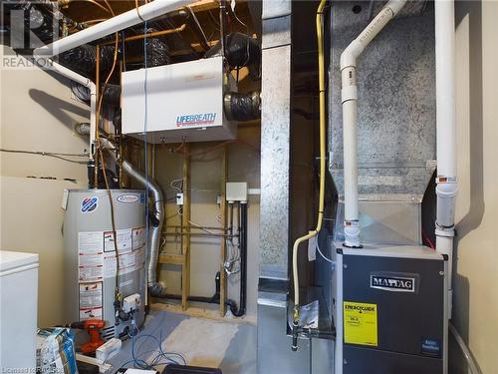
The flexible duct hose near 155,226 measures 0.14 m across.
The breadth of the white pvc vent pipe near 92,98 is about 0.05 m.
